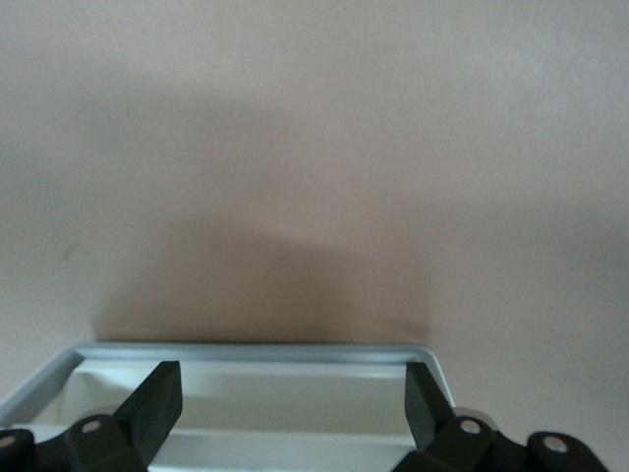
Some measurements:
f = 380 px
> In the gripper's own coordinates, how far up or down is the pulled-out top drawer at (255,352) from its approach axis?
Shift 3.1 cm down.
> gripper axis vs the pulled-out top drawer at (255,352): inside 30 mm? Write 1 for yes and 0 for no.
0
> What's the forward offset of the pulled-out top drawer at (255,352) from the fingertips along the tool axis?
Something like 11.4 cm.
